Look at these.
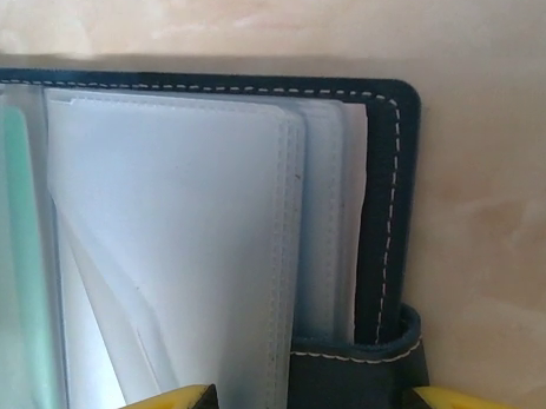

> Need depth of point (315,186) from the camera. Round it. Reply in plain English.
Estimated at 8 cm.
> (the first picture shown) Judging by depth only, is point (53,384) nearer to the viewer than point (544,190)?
No.
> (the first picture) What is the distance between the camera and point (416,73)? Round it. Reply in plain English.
About 8 cm from the camera.
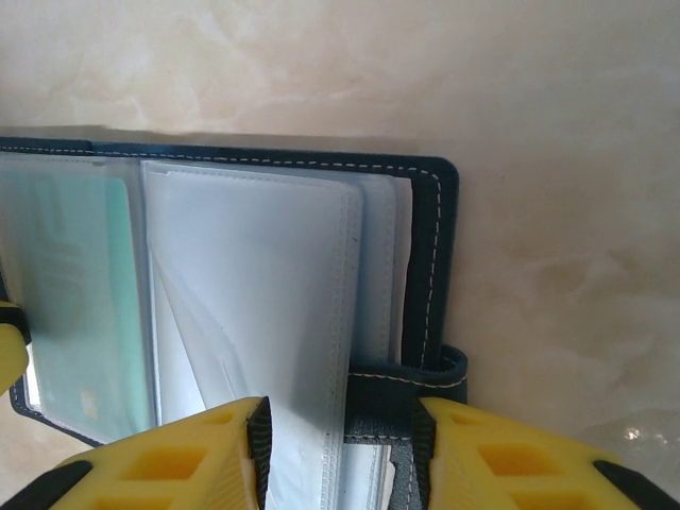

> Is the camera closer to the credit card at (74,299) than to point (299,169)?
No.
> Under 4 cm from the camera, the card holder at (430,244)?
No.
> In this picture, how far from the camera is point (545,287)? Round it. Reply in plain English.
Depth: 9 cm.
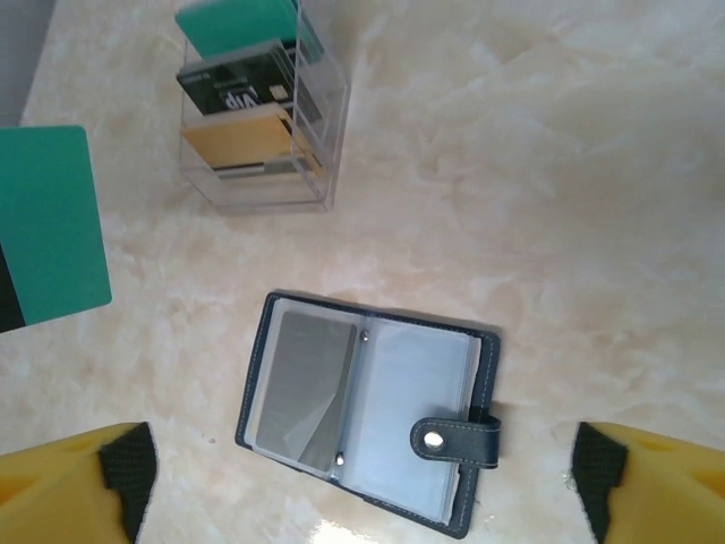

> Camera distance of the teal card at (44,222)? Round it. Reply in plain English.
About 17 cm from the camera.
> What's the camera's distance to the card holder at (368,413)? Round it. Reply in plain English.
Its depth is about 25 cm.
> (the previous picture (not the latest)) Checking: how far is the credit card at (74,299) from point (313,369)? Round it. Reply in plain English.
Close to 8 cm.
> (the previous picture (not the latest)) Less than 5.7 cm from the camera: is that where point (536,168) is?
No.
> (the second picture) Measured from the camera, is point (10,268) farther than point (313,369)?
Yes.
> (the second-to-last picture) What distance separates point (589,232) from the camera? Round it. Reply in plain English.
Approximately 8 cm.
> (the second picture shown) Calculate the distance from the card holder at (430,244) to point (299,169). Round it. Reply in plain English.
It's about 3 cm.
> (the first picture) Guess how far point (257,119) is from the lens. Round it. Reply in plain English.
Around 8 cm.
